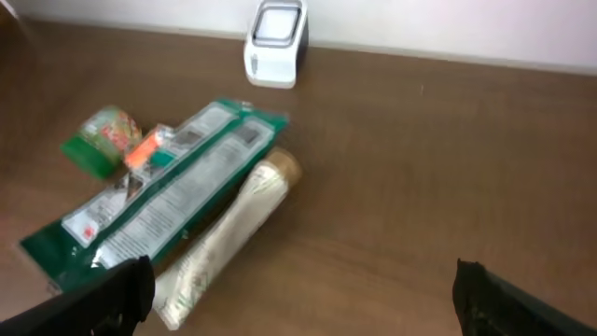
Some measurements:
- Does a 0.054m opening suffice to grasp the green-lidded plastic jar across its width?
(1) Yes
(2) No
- 2
